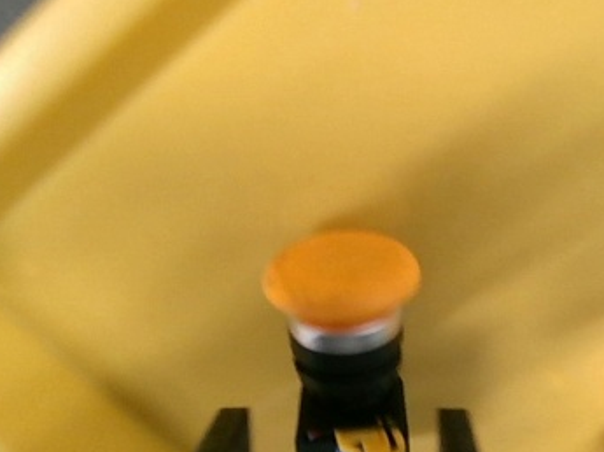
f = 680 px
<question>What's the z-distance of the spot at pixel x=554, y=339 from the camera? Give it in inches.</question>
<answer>It's about 7.7 inches away.</answer>
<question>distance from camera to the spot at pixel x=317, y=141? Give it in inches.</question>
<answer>About 6.9 inches.</answer>
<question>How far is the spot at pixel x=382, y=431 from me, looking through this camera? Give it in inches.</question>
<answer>6.4 inches.</answer>
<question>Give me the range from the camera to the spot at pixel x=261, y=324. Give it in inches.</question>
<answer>7.9 inches, roughly.</answer>
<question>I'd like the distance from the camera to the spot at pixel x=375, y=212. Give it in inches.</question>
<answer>Around 7.2 inches.</answer>
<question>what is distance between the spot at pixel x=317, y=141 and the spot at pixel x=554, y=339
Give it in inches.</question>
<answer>3.6 inches</answer>
